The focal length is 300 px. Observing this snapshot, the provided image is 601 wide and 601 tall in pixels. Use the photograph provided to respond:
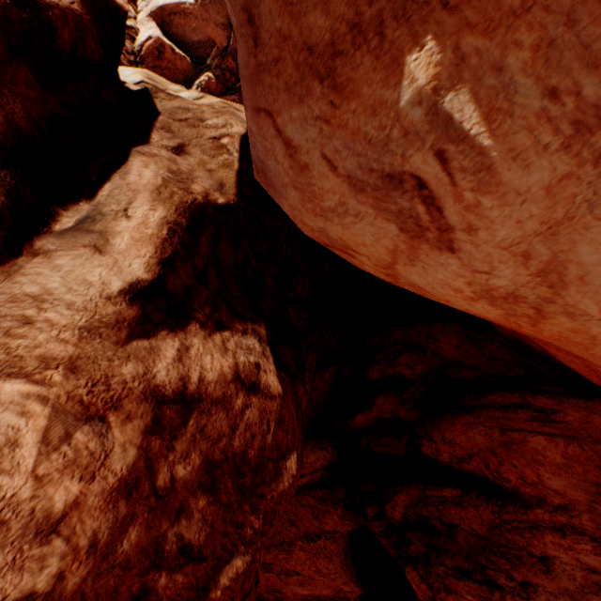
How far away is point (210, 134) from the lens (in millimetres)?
7375

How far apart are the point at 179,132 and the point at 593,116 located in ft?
25.0

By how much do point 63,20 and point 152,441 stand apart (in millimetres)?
6890

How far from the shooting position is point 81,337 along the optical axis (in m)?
3.92

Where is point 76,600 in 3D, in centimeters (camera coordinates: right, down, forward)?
(-241, 323, 323)

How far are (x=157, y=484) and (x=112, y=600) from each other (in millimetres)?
1189

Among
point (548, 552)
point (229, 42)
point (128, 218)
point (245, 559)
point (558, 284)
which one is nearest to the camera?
point (558, 284)

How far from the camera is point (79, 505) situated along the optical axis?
11.1 feet

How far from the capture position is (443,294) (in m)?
3.89

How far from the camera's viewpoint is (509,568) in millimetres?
6254

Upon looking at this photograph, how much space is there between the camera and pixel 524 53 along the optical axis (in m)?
2.53

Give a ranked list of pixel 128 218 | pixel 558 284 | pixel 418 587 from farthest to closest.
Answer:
pixel 418 587 > pixel 128 218 > pixel 558 284

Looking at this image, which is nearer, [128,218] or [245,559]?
[128,218]

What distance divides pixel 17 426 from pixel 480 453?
839 cm

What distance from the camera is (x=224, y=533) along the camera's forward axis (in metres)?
5.29

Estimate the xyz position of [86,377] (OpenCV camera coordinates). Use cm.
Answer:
(-270, 98, 380)

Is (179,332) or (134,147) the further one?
(134,147)

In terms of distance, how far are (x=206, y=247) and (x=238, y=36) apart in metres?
3.39

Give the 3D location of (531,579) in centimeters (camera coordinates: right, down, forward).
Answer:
(461, 559, 601)

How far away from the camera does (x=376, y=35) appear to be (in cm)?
296

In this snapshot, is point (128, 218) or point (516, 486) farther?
point (516, 486)

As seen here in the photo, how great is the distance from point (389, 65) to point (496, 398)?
24.8ft

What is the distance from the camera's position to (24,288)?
405 cm
